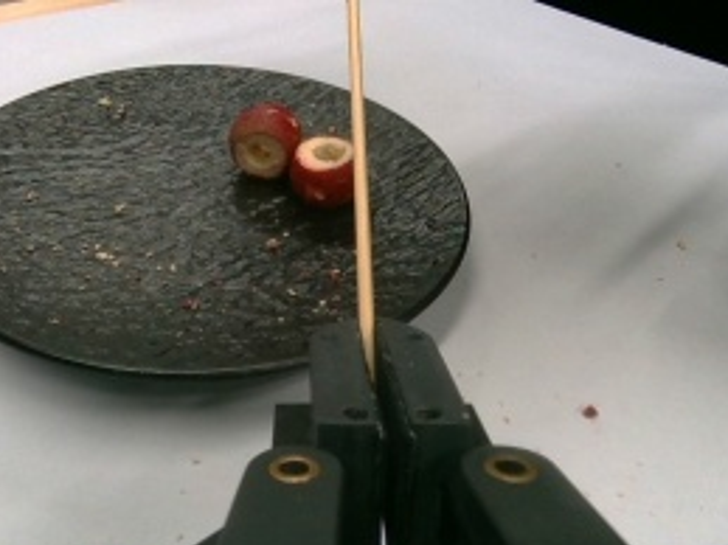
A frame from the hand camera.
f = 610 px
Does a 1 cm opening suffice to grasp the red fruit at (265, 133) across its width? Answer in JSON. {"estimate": false}
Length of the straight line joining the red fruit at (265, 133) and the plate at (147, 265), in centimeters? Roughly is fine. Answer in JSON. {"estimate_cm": 8}
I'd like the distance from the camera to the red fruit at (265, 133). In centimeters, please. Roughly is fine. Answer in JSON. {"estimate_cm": 25}
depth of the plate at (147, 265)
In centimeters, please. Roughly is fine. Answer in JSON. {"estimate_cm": 22}
